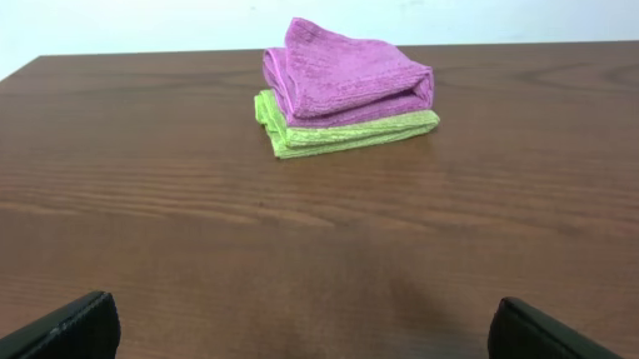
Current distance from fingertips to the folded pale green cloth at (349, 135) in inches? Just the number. 11.6
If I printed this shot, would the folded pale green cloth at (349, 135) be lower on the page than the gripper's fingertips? no
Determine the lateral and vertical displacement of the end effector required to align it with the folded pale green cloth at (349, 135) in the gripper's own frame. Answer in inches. 1.8 to the right; 2.5 down
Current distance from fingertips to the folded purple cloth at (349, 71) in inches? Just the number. 12.3
